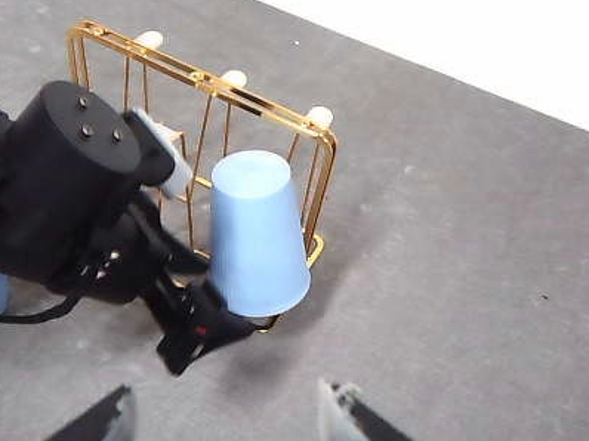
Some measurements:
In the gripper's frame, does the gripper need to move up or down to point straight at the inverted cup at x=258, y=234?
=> Down
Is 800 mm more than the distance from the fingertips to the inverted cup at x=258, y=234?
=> Yes
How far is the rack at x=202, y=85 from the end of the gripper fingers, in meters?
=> 0.363 m
